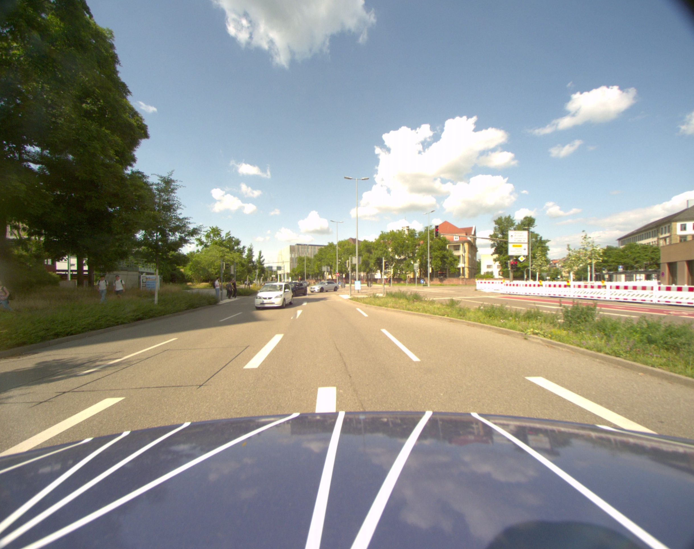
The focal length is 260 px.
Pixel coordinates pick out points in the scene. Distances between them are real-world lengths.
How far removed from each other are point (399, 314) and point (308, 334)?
490cm

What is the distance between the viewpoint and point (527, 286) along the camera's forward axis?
73.0ft

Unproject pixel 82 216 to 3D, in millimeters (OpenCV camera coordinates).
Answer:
(-13886, -3025, 13363)

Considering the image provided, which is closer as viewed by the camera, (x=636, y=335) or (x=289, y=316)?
(x=636, y=335)

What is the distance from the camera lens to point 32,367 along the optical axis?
17.6ft

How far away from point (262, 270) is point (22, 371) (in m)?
38.6

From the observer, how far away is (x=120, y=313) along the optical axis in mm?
9641

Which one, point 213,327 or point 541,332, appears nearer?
point 541,332

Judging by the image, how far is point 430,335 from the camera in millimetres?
7278

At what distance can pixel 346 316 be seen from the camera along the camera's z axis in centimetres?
1147

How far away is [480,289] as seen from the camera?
31117 millimetres

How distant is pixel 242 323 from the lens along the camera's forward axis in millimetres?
10486

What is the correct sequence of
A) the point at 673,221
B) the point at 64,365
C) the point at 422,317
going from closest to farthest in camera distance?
the point at 64,365
the point at 422,317
the point at 673,221

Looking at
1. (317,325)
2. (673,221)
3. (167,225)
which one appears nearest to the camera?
(317,325)

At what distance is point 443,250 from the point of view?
8041 centimetres

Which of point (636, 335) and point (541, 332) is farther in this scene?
point (541, 332)

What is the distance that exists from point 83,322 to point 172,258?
5.58 metres

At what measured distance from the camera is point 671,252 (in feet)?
82.0

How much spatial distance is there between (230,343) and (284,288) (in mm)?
8297

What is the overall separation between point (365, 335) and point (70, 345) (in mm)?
8519

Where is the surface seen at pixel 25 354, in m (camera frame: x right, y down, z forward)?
(-7.90, 1.97, 6.12)

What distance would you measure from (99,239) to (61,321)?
9.55m

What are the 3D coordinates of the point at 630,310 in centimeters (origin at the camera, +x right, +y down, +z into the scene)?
(1300, 167, 1202)
